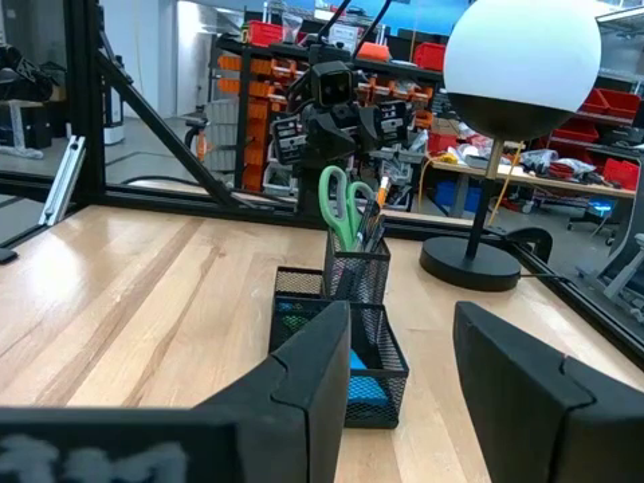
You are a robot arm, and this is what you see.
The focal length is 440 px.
How far would I have to move to get from the point at (101, 273) to the point at (259, 301) in a straight line in centimetres? Round it. Spell it out.
=> eighteen centimetres
Is the camera more than 100 centimetres away from the point at (393, 164)? Return a boolean.
=> true
Please identify which of the point at (51, 325) and the point at (270, 65) is nearest the camera.
=> the point at (51, 325)
Estimate depth: the point at (259, 301). In centimetres, please. Round it. Spell it out.
=> fifty centimetres
Need depth of the point at (101, 273) from the camera. In centimetres, please. Round it. Spell it out.
=> fifty-one centimetres
In three-dimensional space, how far apart are the point at (452, 232) and the point at (51, 325) in centimetres? Round it. Spell it out.
=> sixty-one centimetres
How far are the point at (10, 372) and the point at (270, 65) from each other in centimetres? Round it. Spell it out.
=> two hundred thirty-five centimetres
Please tell me the depth of the point at (452, 232) as seen from the camera. In centimetres, please. Round it. Spell it out.
=> seventy-eight centimetres
